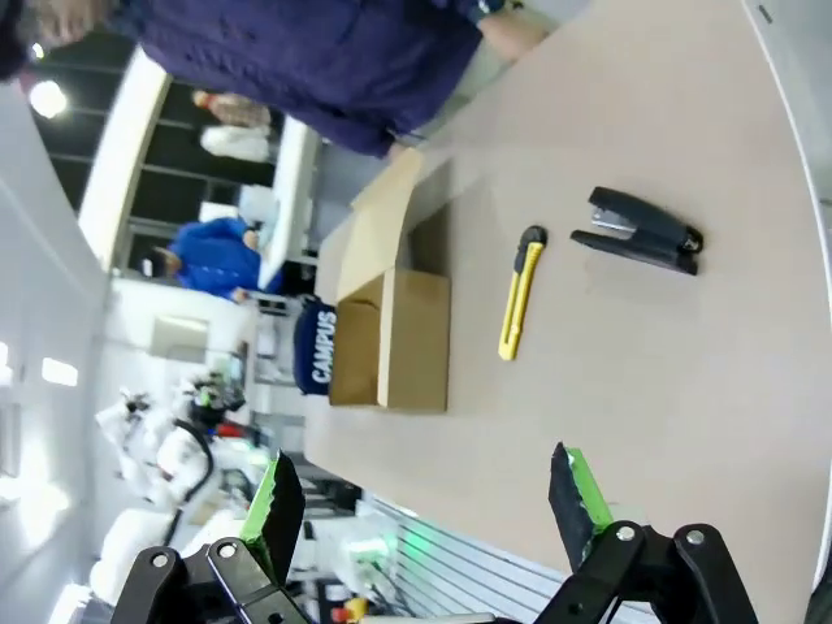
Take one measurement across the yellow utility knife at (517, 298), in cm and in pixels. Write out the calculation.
True size ≈ 14.4 cm
Edges: (502, 356), (537, 227)
Size in pixels = √((537 − 502)² + (356 − 227)²) = 134 px
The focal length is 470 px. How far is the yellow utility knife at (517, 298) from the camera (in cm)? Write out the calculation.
Depth = focal length × true size / size in pixels = 470 × 14.4 / 134 = 50.5 cm
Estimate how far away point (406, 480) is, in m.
0.690
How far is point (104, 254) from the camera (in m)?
5.287
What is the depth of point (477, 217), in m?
0.606
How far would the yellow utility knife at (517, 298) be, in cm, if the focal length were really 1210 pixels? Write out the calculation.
Depth = focal length × true size / size in pixels = 1210 × 14.4 / 134 = 130.0 cm
